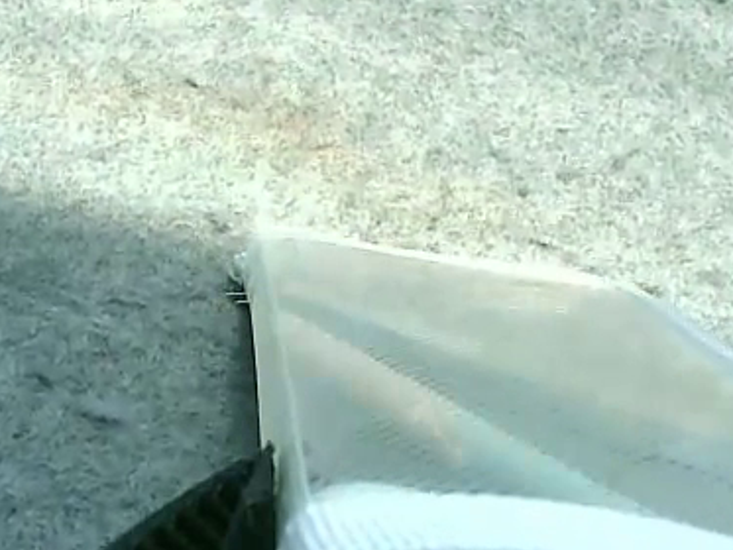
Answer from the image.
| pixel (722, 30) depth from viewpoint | 0.37 metres |
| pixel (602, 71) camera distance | 0.35 metres |
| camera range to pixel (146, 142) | 0.31 metres |
